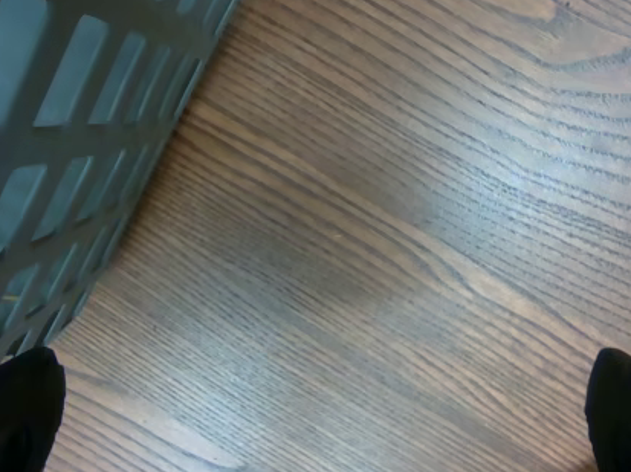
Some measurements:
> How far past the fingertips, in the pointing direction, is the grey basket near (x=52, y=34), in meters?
0.03 m
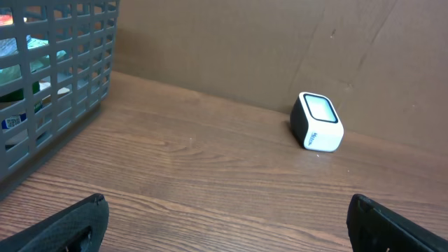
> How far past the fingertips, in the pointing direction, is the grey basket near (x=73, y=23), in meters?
0.20 m
